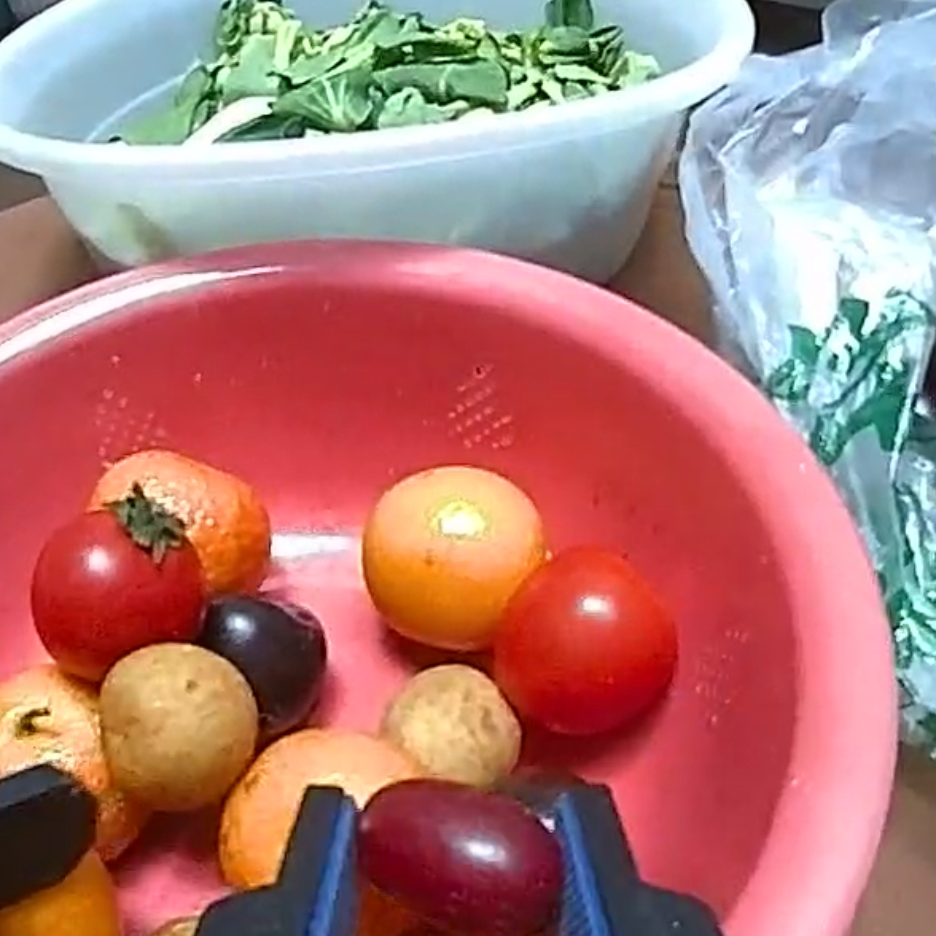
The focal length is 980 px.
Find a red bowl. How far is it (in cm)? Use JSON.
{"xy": [328, 373], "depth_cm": 21.1}
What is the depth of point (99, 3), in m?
0.286
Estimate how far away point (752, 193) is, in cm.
19.3
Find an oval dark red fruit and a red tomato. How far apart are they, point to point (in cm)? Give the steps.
Oval dark red fruit: at (468, 860), depth ≈ 11.1 cm
Red tomato: at (585, 653), depth ≈ 16.3 cm
Gap in the image plane ≈ 2.9 cm
Depth gap = 16.3 − 11.1 = 5.2 cm
Distance = √(gap in the image plane² + depth gap²) = √(2.9² + 5.2²) = 6.0 cm
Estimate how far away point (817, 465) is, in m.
0.154
